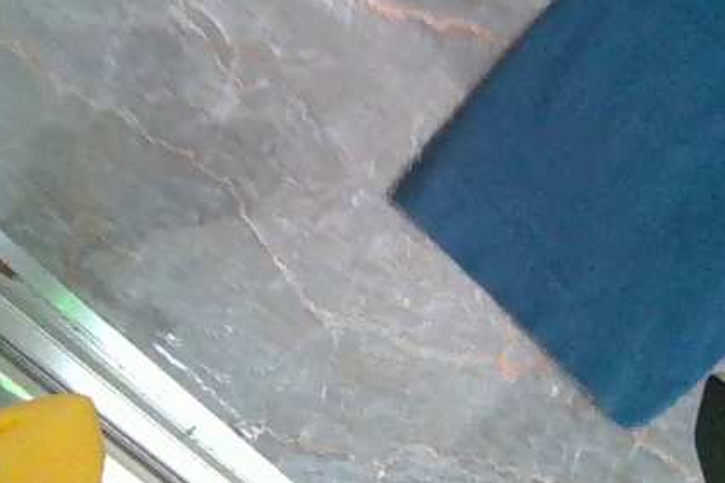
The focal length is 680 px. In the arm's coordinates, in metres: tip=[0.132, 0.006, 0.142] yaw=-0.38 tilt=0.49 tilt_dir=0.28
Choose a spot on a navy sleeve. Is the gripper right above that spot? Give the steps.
Navy sleeve: at (705, 129)
Going straight down, the gripper lands at: (233, 210)
Offset right in the picture: about 0.197 m
Offset up in the picture: about 0.016 m
Picture right, in the arm's axes = (cos(yaw), sin(yaw)) = (cos(-0.38), sin(-0.38)) = (0.929, -0.371)
Picture up, in the arm's axes = (-sin(yaw), cos(yaw)) = (0.371, 0.929)
Move = offset right * picture right + offset up * picture up = 0.197 * (0.929, -0.371) + 0.016 * (0.371, 0.929) = (0.189, -0.058) m
Target = tip + move = (0.132, 0.006) + (0.189, -0.058) = (0.321, -0.052) m
Length of the move = sqrt(0.189^2 + (-0.058)^2) = 0.198 m
Lined up (within 0.02 m)? 0.198 >= 0.02, so no
